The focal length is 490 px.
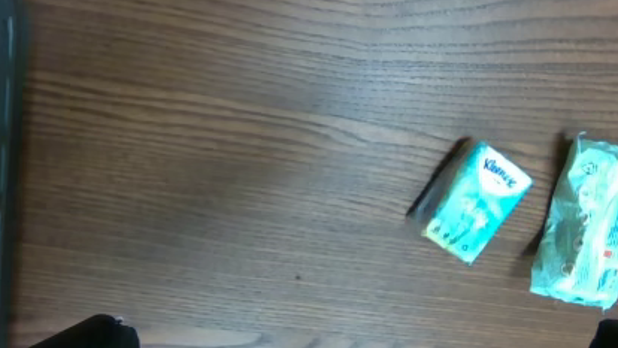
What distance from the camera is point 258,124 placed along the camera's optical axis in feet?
1.070

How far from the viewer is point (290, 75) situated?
321mm

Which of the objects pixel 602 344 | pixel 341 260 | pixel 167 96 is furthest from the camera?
pixel 341 260

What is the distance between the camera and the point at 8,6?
0.873 ft

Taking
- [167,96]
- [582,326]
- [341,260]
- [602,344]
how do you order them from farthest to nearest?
1. [582,326]
2. [341,260]
3. [167,96]
4. [602,344]

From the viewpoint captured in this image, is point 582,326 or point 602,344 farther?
point 582,326

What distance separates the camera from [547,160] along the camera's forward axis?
0.344m

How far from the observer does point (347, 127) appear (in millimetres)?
330

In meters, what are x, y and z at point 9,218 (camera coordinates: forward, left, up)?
(0.318, 0.183, -0.028)

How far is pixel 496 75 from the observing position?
33.0 centimetres

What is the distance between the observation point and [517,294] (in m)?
0.364

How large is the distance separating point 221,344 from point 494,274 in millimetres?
209

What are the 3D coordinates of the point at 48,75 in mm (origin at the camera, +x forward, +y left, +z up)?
(313, 159, 61)

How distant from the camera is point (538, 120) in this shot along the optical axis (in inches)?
13.29

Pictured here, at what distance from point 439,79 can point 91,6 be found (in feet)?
0.740

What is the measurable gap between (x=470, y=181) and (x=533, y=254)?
98 millimetres

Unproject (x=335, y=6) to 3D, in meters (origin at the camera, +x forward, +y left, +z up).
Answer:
(0.314, -0.018, 0.109)

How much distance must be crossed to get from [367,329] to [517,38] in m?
0.237

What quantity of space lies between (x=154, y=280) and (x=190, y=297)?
27 mm

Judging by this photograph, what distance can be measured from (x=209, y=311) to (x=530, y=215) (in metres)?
0.245

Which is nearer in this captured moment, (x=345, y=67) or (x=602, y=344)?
(x=602, y=344)

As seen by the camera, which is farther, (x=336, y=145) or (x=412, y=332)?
(x=412, y=332)

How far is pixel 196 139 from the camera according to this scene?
0.326 metres
